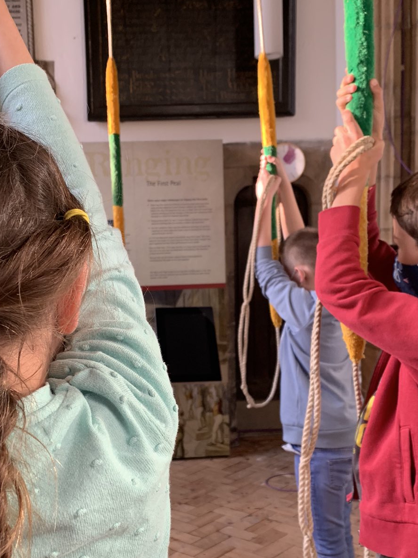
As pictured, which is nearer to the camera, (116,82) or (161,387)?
(161,387)

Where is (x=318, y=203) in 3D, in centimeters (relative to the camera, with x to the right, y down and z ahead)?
(71, -48, 485)

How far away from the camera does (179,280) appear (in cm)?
467

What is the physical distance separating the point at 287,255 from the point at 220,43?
2767 mm

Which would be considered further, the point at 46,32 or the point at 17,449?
the point at 46,32

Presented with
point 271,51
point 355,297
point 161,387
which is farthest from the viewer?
point 271,51

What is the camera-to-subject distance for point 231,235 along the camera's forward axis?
16.0ft

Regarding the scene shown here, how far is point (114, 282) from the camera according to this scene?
2.51ft

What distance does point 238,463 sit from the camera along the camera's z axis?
4.39 meters

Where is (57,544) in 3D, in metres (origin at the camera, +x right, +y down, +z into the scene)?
(-0.12, 0.21, 0.58)

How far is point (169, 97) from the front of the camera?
480 centimetres

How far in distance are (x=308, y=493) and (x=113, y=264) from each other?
2.90 ft

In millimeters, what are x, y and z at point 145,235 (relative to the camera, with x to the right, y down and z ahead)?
(-404, -274, 4684)

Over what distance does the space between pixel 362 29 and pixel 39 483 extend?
82cm

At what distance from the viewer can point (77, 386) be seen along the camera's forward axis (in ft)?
2.13

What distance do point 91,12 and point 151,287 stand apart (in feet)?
5.64

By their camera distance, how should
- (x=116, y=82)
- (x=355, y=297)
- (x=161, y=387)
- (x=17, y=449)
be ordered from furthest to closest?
(x=116, y=82) → (x=355, y=297) → (x=161, y=387) → (x=17, y=449)

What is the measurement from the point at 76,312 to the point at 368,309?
646 millimetres

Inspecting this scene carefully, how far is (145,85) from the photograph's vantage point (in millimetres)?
4775

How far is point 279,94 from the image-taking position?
190 inches

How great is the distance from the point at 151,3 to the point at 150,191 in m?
1.16

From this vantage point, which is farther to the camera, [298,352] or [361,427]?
[298,352]

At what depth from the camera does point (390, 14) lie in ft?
13.2
